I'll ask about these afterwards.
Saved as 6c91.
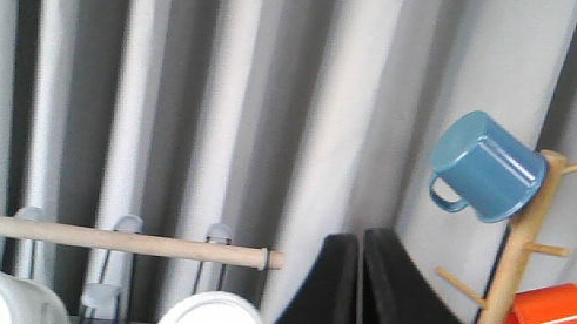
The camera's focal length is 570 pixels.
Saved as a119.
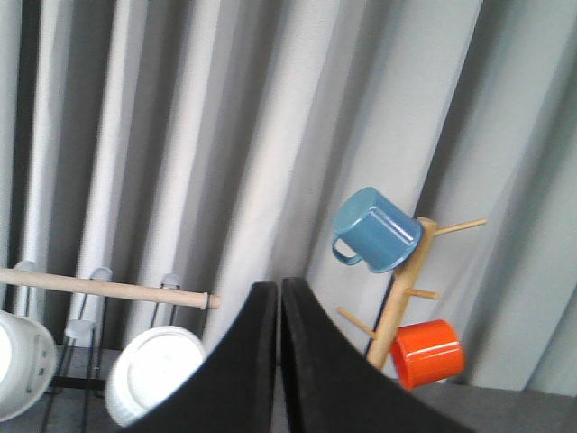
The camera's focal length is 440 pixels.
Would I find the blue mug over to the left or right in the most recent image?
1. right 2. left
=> 1
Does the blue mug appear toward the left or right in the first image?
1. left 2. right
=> 2
